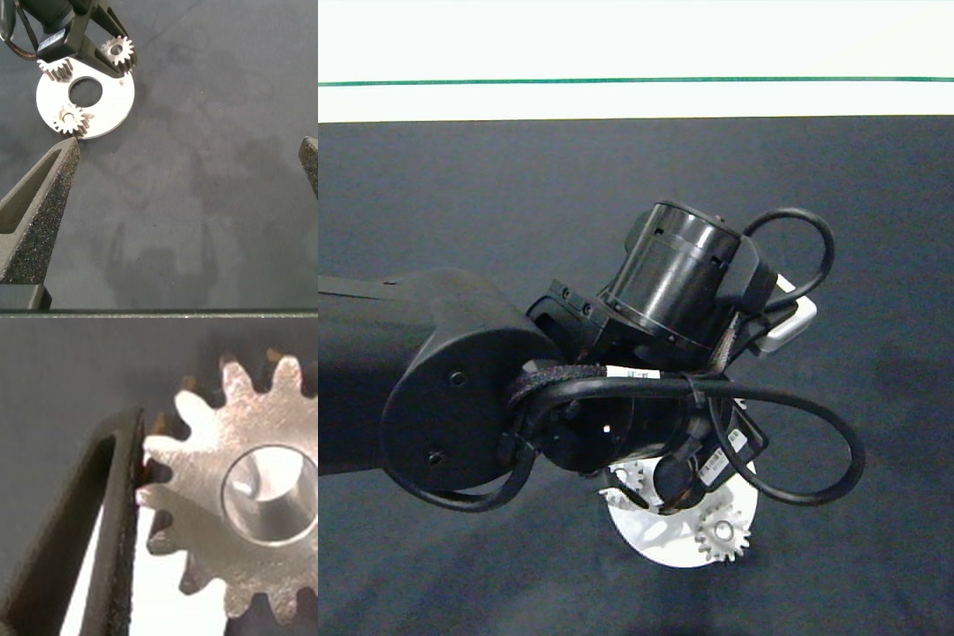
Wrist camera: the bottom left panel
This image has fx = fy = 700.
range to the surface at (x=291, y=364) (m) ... 0.102
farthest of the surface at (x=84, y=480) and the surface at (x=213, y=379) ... surface at (x=213, y=379)
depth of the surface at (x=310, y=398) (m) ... 0.104
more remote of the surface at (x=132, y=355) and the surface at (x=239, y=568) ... surface at (x=132, y=355)
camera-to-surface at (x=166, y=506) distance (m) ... 0.110
